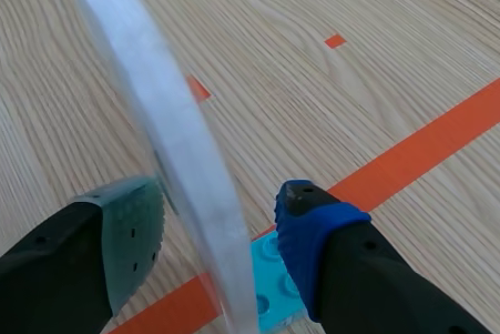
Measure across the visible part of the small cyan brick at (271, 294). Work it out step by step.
Physical size ≈ 3.7 cm
Endpoints: (252, 241), (284, 327)
Apparent size = √((284 - 252)² + (327 - 241)²) = 92 px
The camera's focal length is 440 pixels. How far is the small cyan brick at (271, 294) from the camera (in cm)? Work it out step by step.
Distance = focal length × physical size / apparent size = 440 × 3.7 / 92 = 17.7 cm
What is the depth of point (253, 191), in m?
0.20
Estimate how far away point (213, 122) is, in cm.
22.6
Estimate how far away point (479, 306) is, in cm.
17.1
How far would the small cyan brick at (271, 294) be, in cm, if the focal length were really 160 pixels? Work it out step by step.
Distance = focal length × physical size / apparent size = 160 × 3.7 / 92 = 6.4 cm
